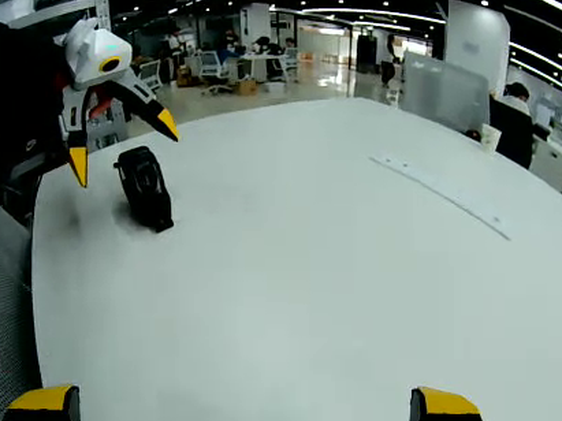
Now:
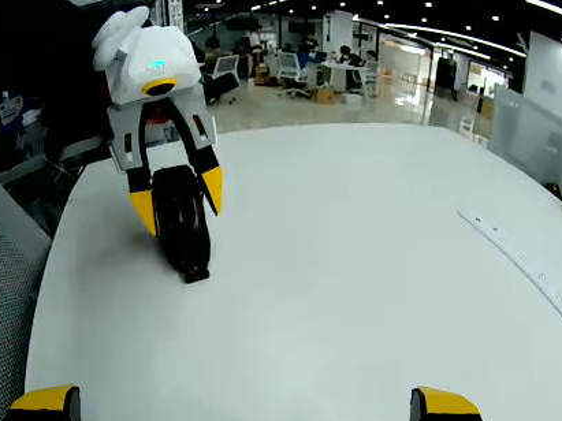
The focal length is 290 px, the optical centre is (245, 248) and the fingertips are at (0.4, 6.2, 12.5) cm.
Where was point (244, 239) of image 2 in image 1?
[196, 221]
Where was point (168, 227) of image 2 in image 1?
[137, 191]
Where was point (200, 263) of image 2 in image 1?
[165, 218]
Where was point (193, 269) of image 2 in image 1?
[160, 222]
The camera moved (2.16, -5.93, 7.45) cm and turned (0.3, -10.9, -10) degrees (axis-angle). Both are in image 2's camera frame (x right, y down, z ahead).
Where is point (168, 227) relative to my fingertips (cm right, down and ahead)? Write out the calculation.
Same point in image 1: (137, 191)
Lens distortion: too large to triangulate
Depth by eye ≈ 26.3 cm
Right of the camera ≈ -7.2 cm
Down from the camera ≈ -2.0 cm
Offset = (right, down, depth) - fingertips = (-7.2, -2.0, 26.3) - (0.4, 6.2, 12.5) = (-7.6, -8.2, 13.8) cm
Between the fingers? no
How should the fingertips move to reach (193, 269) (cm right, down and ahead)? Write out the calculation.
Same point in image 1: (160, 222)
Lens distortion: small
Corrected for the turn = (160, 222) rotated by (-0.3, 10.9, 10) degrees = (223, 215)
Parallax in y = 215 - 269 = -54 px
Pixels from centre = 215 - 248 = -33 px
Depth = (focal length × move down - pixels from centre × move ahead) / parallax = (290 × (-5.93) - (-33) × 7.45) / (-54) = (-1719.7 - (-245.85)) / (-54) = -1473.85 / (-54) = 27.3 cm
Right of the camera = (x - centre x) × depth / focal length = (193 - 245) × 27.3 / 290 = -4.9 cm
Down from the camera = (y - centre y) × depth / focal length = (269 - 248) × 27.3 / 290 = 2.0 cm
Offset = (right, down, depth) - fingertips = (-4.9, 2.0, 27.3) - (0.4, 6.2, 12.5) = (-5.3, -4.2, 14.8) cm
Between the fingers? no
